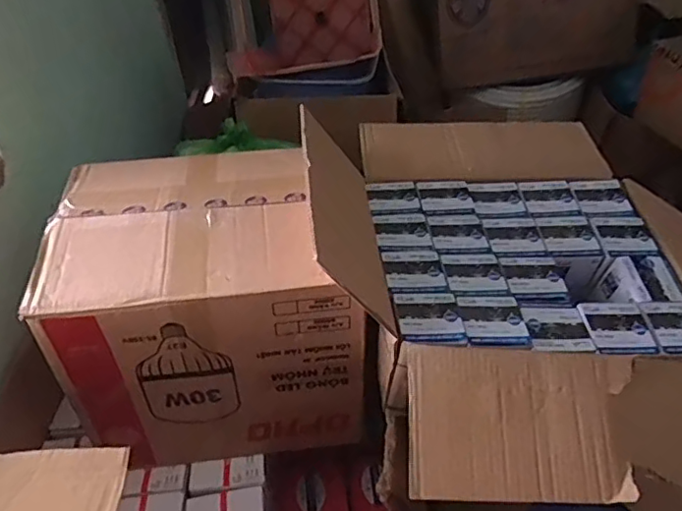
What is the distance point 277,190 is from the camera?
0.88m

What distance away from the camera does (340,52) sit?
174.5 cm

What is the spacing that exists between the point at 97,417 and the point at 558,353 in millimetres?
642

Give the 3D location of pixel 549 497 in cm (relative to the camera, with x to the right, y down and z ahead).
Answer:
(23.7, 27.5, 65.9)

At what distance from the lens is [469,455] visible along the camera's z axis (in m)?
0.67

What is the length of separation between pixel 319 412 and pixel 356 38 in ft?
3.86

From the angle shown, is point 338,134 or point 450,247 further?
point 338,134

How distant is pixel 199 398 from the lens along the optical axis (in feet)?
2.77

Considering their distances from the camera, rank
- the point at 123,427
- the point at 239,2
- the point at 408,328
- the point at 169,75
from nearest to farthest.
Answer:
1. the point at 408,328
2. the point at 123,427
3. the point at 239,2
4. the point at 169,75

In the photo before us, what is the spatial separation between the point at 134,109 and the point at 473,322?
1630mm

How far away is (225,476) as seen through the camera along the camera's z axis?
3.038 feet

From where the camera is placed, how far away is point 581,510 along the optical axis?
64.8 centimetres

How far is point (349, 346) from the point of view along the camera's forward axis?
821mm

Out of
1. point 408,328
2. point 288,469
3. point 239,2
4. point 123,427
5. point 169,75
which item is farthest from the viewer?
point 169,75

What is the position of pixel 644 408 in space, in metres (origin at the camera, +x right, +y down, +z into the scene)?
(0.376, 0.190, 0.722)

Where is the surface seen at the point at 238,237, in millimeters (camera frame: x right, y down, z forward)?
(-139, -25, 789)

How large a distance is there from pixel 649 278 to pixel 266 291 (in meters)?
0.56

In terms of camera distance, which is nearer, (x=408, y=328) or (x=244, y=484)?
(x=408, y=328)

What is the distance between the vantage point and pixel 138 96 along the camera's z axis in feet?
6.50

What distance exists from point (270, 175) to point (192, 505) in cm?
52.2

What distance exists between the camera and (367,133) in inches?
43.28

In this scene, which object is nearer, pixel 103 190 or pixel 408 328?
pixel 408 328

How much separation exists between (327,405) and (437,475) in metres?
0.28
